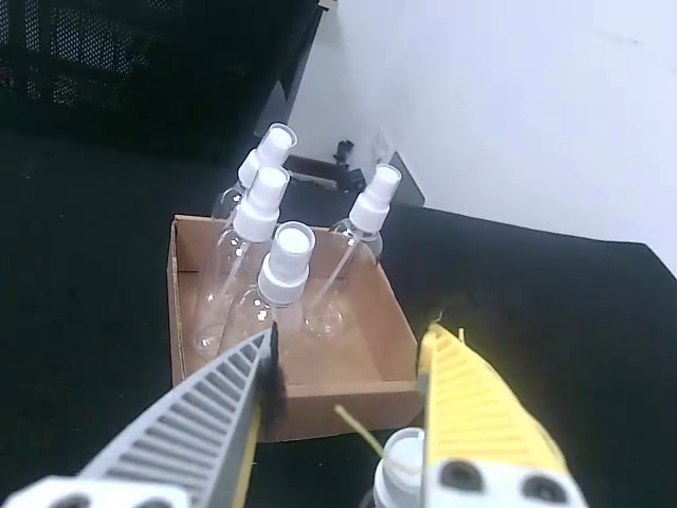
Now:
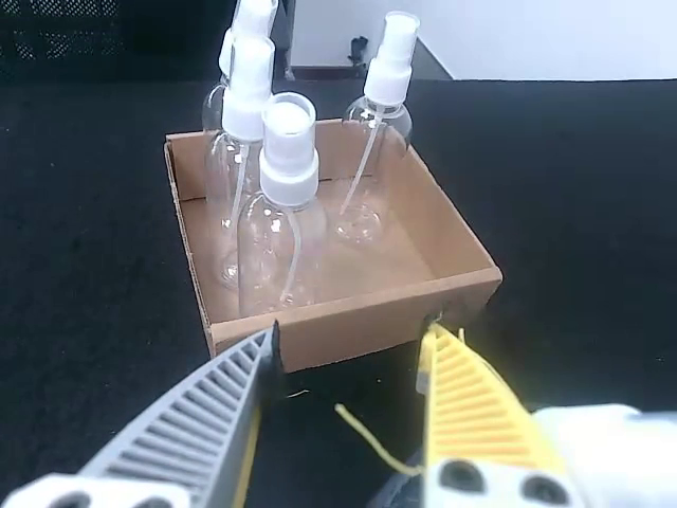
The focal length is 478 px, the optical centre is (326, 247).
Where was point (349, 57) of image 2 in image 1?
[334, 156]
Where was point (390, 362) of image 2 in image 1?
[330, 451]
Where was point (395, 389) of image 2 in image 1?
[331, 476]
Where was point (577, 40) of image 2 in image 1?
[532, 189]
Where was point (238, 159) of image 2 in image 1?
[238, 252]
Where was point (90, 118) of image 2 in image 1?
[103, 180]
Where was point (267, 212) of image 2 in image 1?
[256, 302]
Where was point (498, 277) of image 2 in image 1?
hidden
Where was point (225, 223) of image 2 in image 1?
[208, 298]
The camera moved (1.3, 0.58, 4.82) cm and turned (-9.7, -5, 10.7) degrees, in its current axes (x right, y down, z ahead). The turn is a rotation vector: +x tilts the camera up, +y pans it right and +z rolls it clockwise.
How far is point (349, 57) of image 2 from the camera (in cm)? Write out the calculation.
In image 1: (334, 156)
Lens distortion: small
With the camera's turn undone = (334, 156) rotated by (9.7, 5, -10.7) degrees = (351, 64)
Shift in y = 64 - 57 = 7 px, too small to triangulate
Depth by eye ~ 174.7 cm
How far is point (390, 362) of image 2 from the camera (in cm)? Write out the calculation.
In image 1: (330, 451)
Lens distortion: small
With the camera's turn undone = (330, 451) rotated by (9.7, 5, -10.7) degrees = (399, 355)
Shift in x = 399 - 390 = 9 px, too small to triangulate
Depth by eye ~ 27.3 cm
